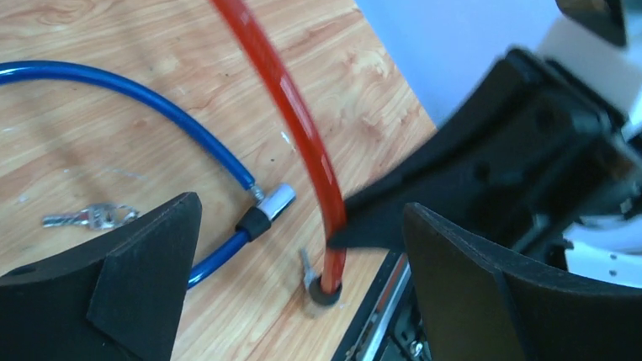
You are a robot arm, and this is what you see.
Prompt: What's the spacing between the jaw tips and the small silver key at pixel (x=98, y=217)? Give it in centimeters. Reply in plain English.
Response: The separation between the fingertips and the small silver key at pixel (x=98, y=217) measures 16.4 centimetres.

